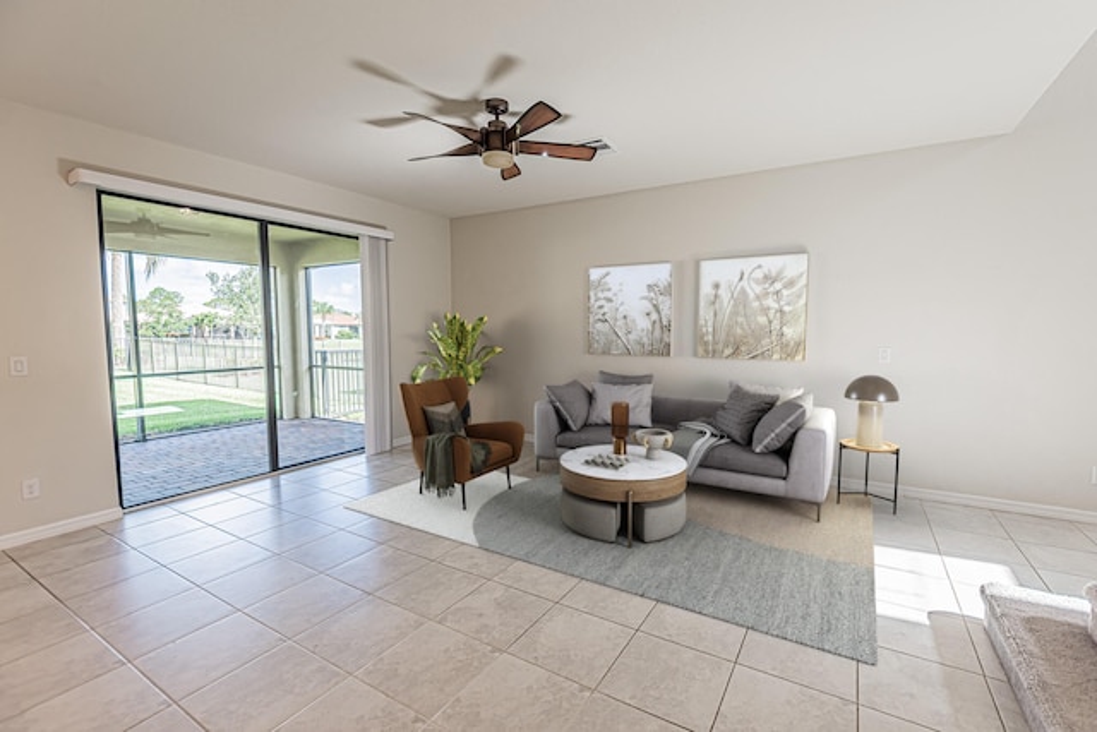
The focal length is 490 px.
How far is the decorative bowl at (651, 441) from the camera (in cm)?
355.1
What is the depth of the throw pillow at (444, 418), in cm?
414.5
